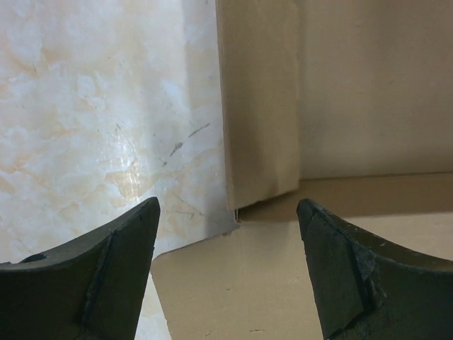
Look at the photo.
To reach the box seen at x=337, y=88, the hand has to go right.
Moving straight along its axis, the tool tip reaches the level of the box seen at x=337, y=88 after 9.5 cm.
